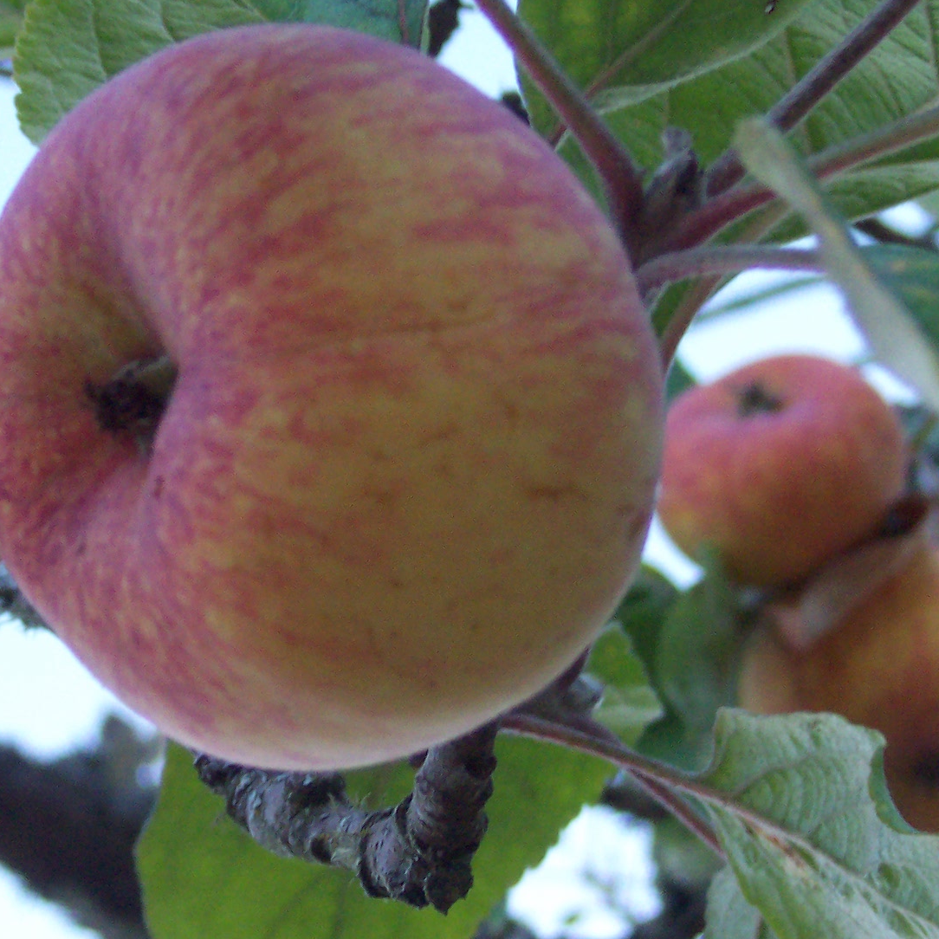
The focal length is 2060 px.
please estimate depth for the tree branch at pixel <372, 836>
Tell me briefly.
Close to 21 cm.
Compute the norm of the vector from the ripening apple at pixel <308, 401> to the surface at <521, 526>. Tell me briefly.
That's roughly 2 cm.
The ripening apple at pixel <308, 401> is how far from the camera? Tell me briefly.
Looks like 16 cm.
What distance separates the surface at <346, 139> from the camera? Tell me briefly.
17 cm, roughly.
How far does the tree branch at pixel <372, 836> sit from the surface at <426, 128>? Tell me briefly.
It's about 8 cm.
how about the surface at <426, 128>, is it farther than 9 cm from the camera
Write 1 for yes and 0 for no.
1
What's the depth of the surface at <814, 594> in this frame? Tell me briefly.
The surface at <814, 594> sits about 36 cm away.
